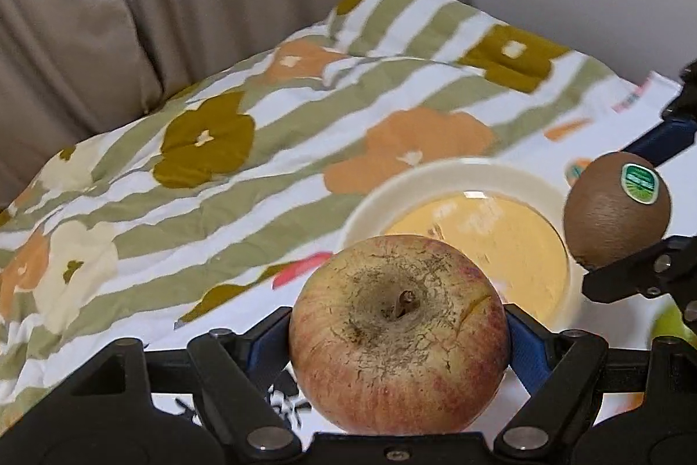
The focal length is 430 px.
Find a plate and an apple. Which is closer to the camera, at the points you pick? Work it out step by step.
Plate: at (434, 180), depth ≈ 38.3 cm
Apple: at (399, 343), depth ≈ 11.0 cm
Depths: 11.0 < 38.3
Closer to the camera: apple
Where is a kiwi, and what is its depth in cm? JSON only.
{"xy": [618, 206], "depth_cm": 15.9}
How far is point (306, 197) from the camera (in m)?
0.693
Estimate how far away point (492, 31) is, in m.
0.924
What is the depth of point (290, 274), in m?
0.386
